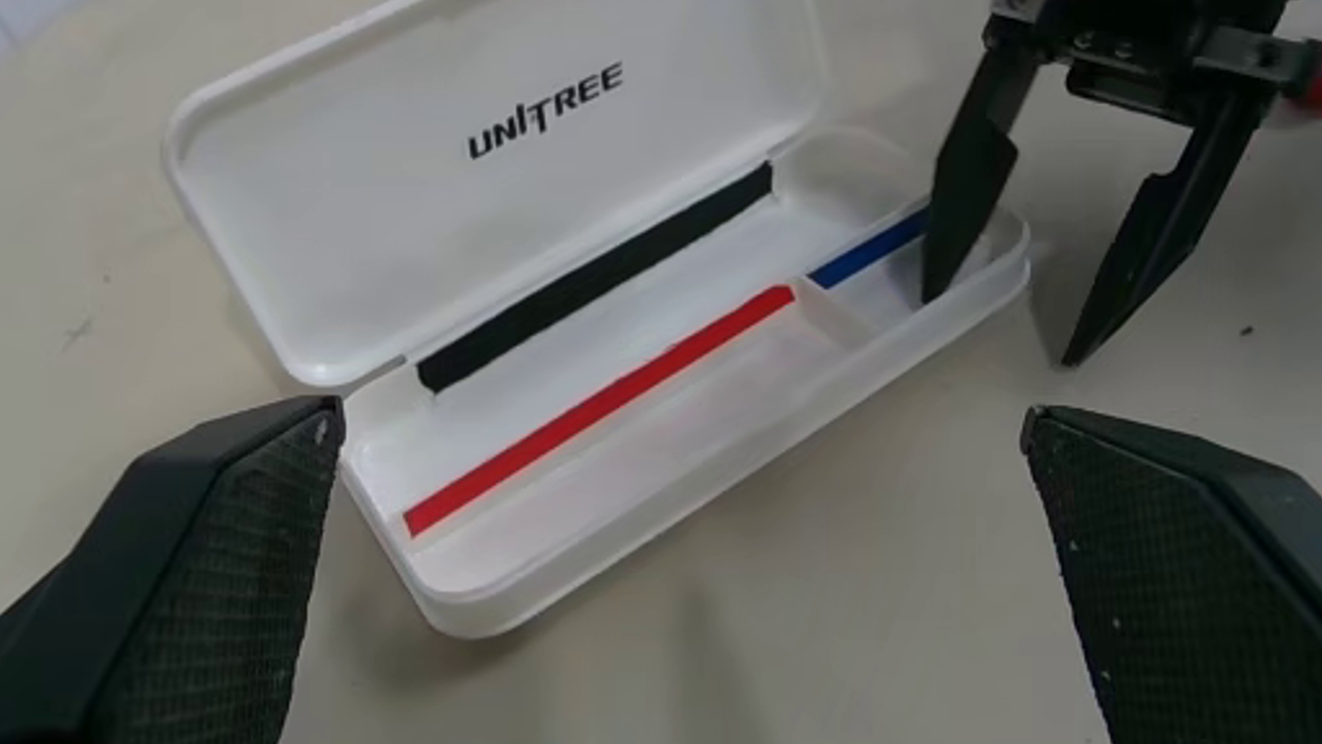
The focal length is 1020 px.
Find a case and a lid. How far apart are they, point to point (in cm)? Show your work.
Case: at (543, 210), depth ≈ 29.8 cm
Lid: at (416, 166), depth ≈ 27.1 cm
Difference across the image ≈ 3.3 cm
Depth difference = 29.8 - 27.1 = 2.7 cm
Straight-line distance = sqrt(difference across the image^2 + depth difference^2) = sqrt(3.3^2 + 2.7^2) = 4.3 cm
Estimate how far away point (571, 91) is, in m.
0.28
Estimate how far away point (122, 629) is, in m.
0.06
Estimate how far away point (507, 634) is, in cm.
24.5
